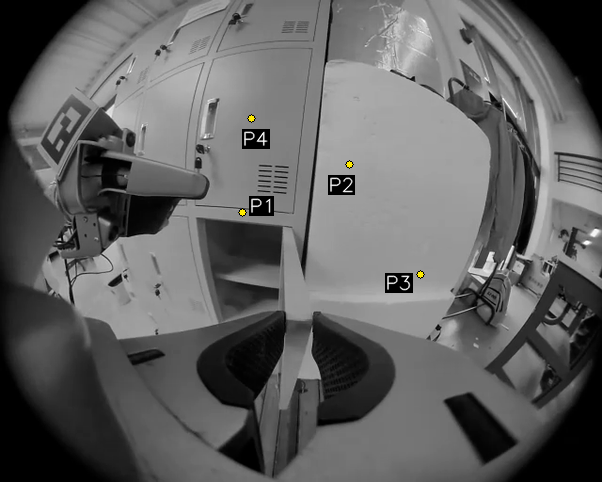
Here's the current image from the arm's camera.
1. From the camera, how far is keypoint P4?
24.3 centimetres
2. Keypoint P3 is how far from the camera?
29.7 centimetres
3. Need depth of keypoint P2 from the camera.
22.3 centimetres
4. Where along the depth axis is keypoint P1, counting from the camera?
31.7 centimetres
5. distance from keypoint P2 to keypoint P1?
25.0 centimetres
